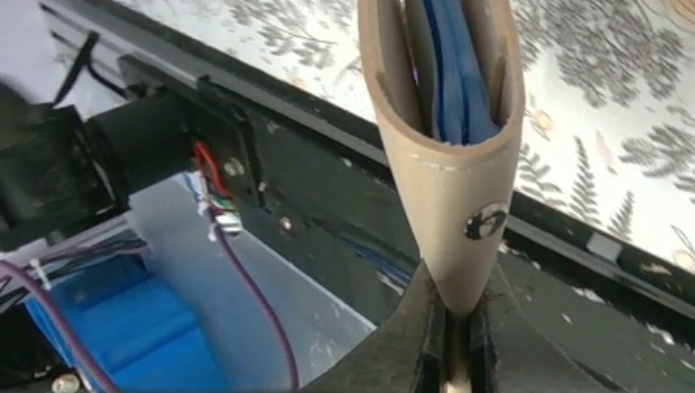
[request] depth of the surface at 504,331
Round it. Tell me briefly.
[reply] Estimated at 10 cm.
[request] Find the depth of the surface at 317,150. Round it. Tell me briefly.
[reply] Around 41 cm.
[request] Estimate how far from the lens the surface at 156,293 is. Round it. Tell me briefly.
[reply] Somewhere near 87 cm.
